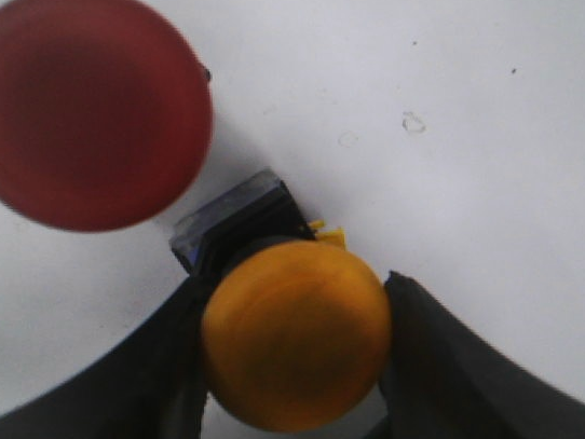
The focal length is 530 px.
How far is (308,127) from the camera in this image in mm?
167

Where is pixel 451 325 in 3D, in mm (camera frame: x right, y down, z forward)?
(29, 19, 97)

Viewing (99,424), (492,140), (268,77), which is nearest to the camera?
(99,424)

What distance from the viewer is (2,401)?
16.4 centimetres

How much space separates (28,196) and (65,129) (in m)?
0.012

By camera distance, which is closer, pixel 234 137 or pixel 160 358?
pixel 160 358

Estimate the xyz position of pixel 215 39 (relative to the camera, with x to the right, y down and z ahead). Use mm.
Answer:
(-23, -53, 155)

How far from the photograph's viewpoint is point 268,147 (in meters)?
0.166

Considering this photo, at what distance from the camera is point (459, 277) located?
194mm

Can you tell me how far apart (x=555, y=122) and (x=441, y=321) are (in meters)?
0.124

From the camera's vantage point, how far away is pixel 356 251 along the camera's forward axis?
182 mm

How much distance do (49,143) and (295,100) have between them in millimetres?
95

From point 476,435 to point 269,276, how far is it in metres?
0.043

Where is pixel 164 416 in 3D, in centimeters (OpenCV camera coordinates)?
(-2.0, 3.0, 8.4)

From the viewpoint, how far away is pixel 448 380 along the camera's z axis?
86 millimetres

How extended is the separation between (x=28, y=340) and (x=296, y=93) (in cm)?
11.0

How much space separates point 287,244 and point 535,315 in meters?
0.142

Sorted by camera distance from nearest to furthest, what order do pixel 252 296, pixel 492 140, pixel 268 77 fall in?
pixel 252 296 < pixel 268 77 < pixel 492 140

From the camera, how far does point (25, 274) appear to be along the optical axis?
0.157m

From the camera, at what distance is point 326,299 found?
0.330ft

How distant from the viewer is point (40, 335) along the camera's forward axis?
16.2 centimetres

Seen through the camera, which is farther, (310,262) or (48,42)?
(310,262)

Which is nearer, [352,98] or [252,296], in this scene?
[252,296]
